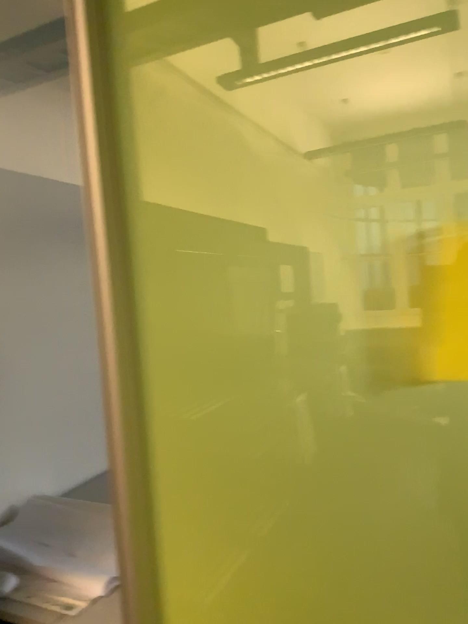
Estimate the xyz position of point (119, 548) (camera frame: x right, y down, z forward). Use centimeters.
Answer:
(-22, 47, 101)

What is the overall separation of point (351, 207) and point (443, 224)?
0.14 meters

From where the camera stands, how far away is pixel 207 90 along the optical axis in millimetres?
912

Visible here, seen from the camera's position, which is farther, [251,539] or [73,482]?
[73,482]

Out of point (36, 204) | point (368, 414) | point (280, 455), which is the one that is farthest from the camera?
point (36, 204)

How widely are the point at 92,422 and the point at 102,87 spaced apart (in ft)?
5.31

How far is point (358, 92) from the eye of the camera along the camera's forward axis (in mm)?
800

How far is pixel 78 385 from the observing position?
2236mm

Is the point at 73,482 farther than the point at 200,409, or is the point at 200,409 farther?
the point at 73,482

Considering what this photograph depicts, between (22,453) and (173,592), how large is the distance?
123 cm

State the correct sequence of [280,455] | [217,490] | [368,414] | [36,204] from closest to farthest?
[368,414]
[280,455]
[217,490]
[36,204]

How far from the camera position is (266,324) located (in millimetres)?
892

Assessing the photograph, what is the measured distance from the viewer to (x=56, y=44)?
2123mm

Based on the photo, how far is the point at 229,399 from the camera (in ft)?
3.05

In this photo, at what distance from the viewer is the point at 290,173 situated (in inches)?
33.8

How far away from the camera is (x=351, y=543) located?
846 millimetres

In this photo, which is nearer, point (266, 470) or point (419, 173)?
point (419, 173)

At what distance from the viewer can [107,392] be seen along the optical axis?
3.31 feet

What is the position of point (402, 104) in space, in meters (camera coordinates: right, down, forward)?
(0.25, -0.30, 0.77)

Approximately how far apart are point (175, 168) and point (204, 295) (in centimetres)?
24

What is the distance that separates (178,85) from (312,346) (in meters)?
0.53

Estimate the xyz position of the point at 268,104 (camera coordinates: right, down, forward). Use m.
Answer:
(0.06, -0.33, 0.87)

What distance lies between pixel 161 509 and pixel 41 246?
1.49 metres
